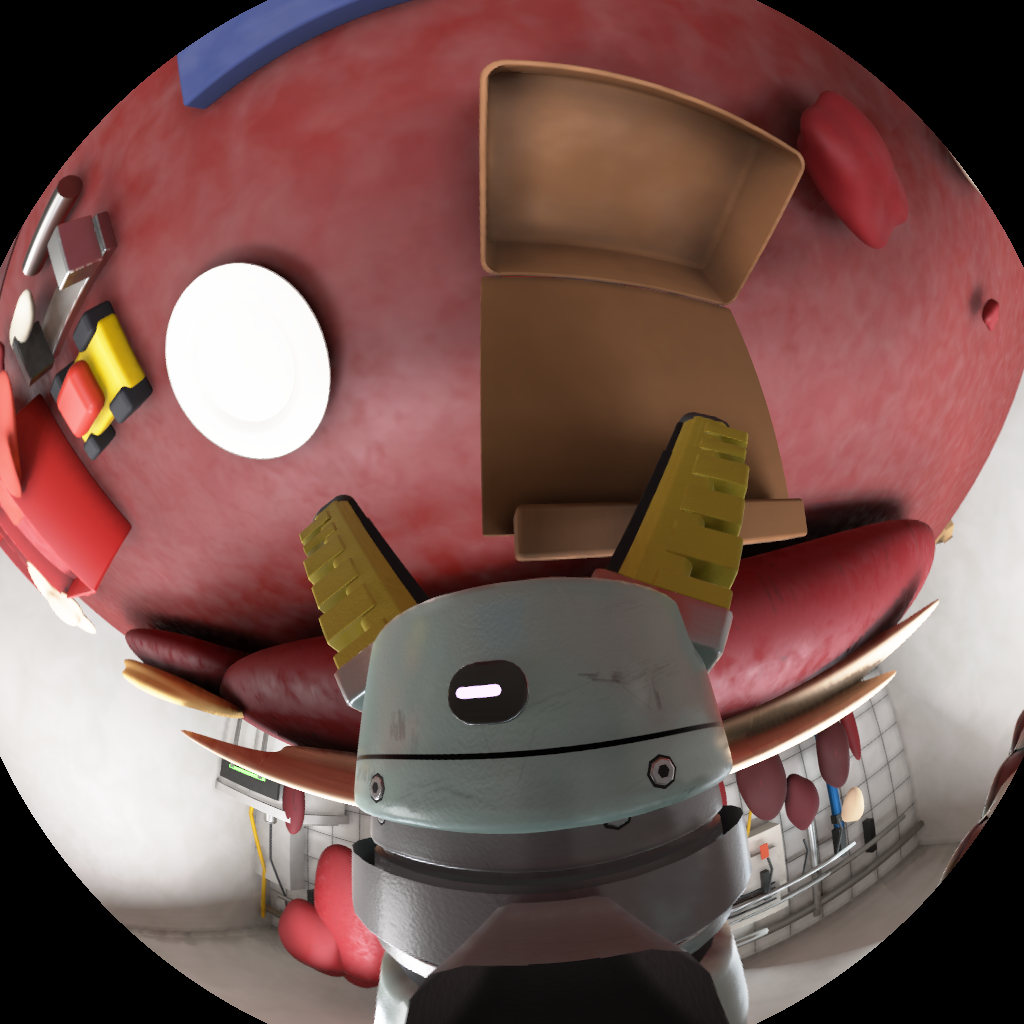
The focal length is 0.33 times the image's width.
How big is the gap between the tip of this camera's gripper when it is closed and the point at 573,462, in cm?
3.2

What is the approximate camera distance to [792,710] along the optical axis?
26.2 cm

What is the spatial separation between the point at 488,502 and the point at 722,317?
0.186m

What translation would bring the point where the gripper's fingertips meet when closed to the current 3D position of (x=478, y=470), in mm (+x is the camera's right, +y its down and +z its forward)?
(-32, -29, 190)

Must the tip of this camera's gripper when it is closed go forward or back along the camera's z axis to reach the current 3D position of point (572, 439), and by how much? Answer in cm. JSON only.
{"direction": "forward", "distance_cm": 2.1}

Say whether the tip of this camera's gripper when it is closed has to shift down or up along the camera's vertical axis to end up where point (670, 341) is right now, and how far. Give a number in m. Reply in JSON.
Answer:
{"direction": "up", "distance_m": 0.082}

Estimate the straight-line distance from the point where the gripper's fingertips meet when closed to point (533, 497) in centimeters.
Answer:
1.7

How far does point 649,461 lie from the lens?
139 millimetres

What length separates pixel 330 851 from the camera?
1237mm

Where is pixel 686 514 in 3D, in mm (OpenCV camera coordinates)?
(39, 1, 69)

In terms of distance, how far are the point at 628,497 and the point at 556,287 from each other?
11.9 cm

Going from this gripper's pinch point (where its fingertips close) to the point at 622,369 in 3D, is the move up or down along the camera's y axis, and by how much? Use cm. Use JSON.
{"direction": "up", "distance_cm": 5.9}

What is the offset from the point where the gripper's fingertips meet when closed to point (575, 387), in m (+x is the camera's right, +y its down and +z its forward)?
(0.027, -0.046, 0.026)

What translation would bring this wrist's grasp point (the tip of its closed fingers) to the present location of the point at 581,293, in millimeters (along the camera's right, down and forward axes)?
(36, -108, 38)

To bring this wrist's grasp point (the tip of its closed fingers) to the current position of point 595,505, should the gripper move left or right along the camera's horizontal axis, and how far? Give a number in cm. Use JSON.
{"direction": "right", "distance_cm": 2.7}

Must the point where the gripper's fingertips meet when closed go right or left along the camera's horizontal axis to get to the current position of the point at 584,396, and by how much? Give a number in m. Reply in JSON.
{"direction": "right", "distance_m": 0.031}

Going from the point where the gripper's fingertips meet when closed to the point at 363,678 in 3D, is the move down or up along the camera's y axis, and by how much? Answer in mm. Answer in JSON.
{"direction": "down", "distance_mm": 41}

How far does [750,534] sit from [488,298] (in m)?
0.165

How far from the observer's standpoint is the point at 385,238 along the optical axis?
162 millimetres

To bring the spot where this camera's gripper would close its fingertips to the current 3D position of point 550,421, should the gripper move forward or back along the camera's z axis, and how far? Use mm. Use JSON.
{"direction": "forward", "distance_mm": 22}
